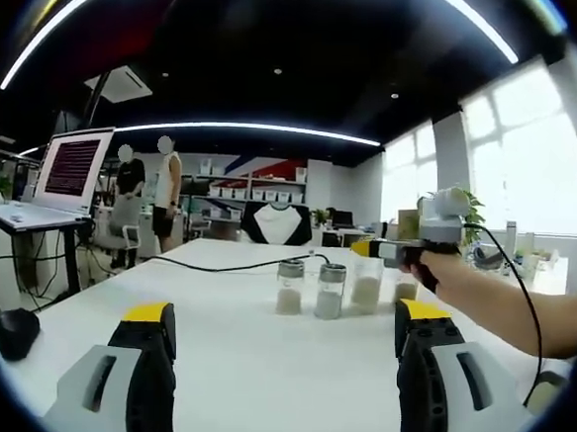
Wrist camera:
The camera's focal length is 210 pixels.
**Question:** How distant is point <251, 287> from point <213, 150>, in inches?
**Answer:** 208.0in

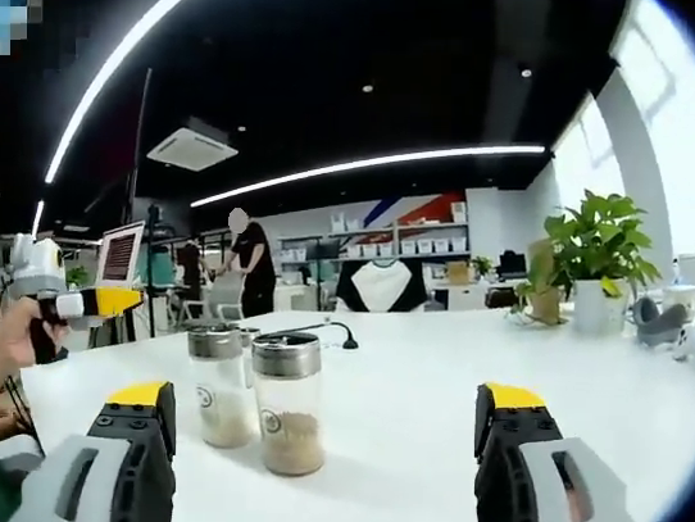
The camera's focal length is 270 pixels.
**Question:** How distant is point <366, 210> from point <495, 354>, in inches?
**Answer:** 203.5in

